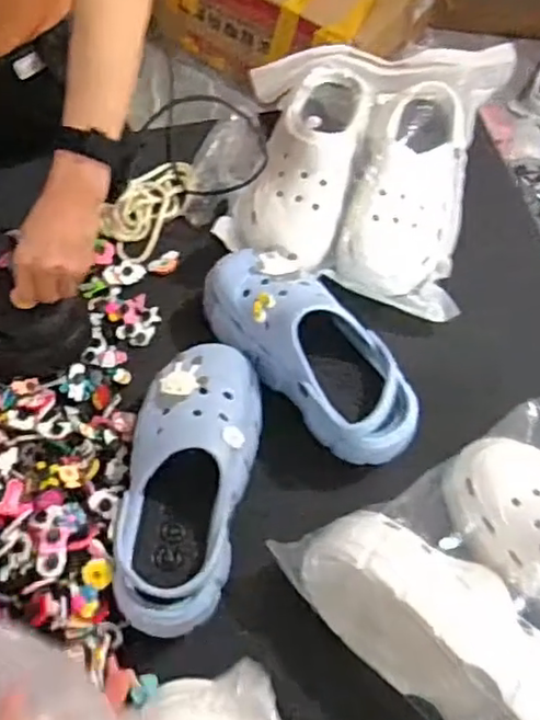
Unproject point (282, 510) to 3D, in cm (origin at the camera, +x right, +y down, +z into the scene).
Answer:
(1.1, 14.7, 68.6)

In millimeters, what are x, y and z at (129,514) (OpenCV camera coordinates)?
(-123, 135, 604)

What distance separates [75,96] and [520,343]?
583 mm

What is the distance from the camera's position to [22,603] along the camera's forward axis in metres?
0.580

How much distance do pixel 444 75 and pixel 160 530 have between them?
0.600 m

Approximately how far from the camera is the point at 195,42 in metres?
1.922

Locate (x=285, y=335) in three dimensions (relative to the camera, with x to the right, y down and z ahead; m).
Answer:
(0.014, -0.023, 0.656)

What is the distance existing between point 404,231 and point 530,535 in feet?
1.073

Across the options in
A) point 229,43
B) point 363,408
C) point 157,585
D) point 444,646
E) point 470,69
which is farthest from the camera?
point 229,43

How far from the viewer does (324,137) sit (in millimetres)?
738

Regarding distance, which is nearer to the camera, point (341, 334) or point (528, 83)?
point (341, 334)

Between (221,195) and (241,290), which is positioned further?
(221,195)

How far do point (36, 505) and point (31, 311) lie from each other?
19.3cm

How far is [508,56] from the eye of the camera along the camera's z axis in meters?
0.775

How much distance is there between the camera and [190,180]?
83.9 centimetres

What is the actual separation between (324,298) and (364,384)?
9.4 cm

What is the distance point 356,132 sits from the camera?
76.5 centimetres

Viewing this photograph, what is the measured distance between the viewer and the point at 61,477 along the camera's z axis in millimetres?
603

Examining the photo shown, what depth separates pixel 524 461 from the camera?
646 mm

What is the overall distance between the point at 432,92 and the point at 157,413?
0.463 meters

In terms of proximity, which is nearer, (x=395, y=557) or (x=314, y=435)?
(x=395, y=557)

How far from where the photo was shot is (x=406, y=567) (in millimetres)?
563

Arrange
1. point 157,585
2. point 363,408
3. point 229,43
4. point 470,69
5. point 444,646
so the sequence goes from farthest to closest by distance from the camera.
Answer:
point 229,43
point 470,69
point 363,408
point 157,585
point 444,646
